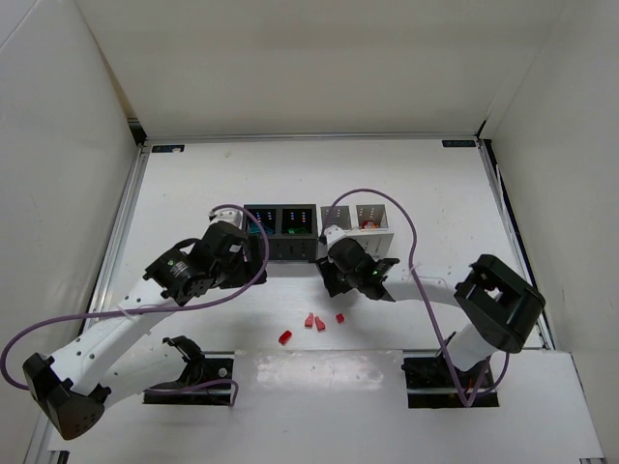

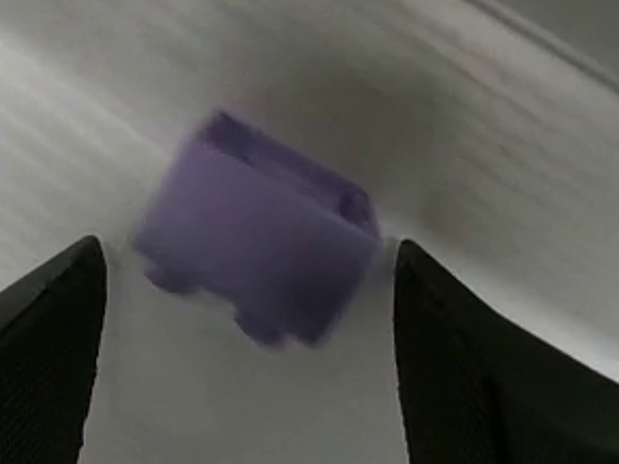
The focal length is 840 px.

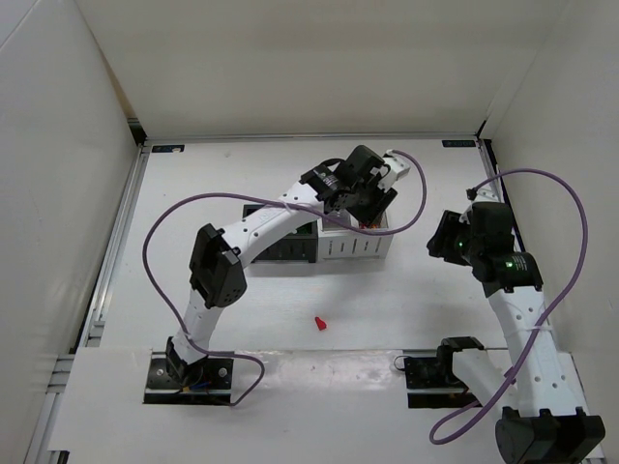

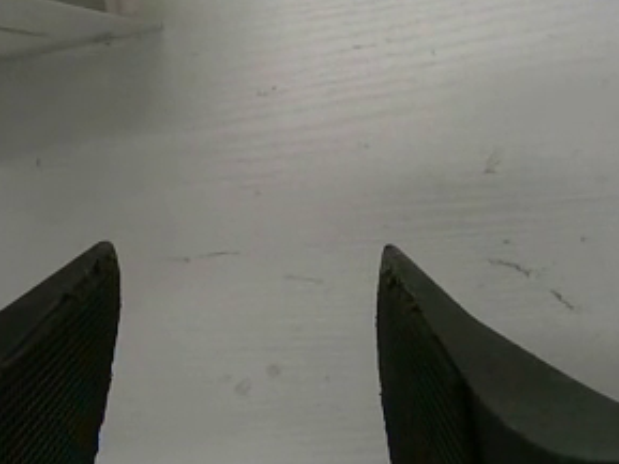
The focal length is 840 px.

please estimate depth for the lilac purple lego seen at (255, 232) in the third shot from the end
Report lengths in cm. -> Approximately 11.7 cm.
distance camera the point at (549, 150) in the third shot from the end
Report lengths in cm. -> Its depth is about 14.7 cm.
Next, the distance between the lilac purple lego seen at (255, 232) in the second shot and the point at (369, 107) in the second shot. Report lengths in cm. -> Looks like 4.0 cm.
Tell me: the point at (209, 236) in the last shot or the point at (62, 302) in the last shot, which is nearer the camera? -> I'd say the point at (62, 302) in the last shot.
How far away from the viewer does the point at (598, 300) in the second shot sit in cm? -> It's 15.3 cm away.
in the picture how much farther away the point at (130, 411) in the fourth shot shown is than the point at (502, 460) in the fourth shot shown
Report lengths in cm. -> Looks like 29.5 cm.
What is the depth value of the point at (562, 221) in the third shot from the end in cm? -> It's roughly 15.0 cm from the lens.
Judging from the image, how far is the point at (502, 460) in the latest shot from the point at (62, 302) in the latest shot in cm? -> About 6.7 cm, straight-line.
